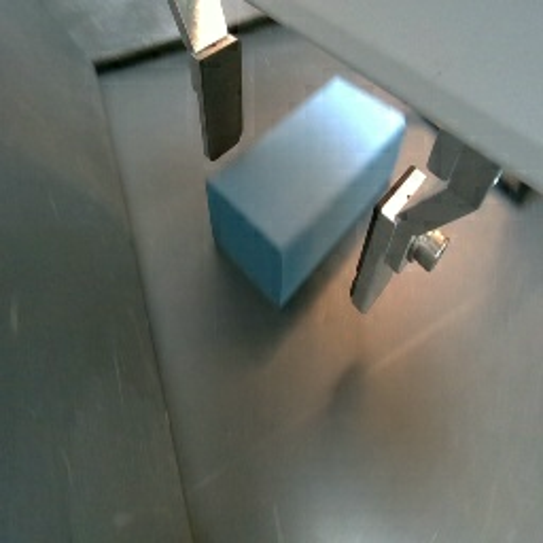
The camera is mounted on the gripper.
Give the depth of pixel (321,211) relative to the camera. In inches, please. about 5.8 in
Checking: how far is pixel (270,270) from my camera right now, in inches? about 5.7 in
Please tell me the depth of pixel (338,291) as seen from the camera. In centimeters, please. about 16.2 cm
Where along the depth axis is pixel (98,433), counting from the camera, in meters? about 0.101 m
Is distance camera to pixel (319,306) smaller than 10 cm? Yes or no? no
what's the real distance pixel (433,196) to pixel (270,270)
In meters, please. about 0.072 m
